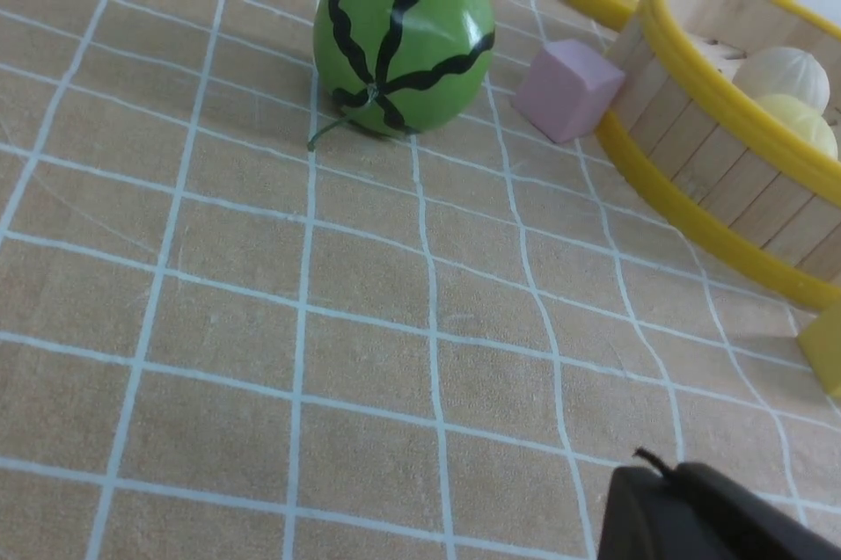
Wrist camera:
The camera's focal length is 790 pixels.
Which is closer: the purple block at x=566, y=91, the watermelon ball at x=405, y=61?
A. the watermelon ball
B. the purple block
A. the watermelon ball

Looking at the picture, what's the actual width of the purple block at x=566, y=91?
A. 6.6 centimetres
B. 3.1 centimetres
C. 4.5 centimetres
C. 4.5 centimetres

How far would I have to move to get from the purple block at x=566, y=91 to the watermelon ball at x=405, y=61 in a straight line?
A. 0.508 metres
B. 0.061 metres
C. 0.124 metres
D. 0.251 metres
C. 0.124 metres

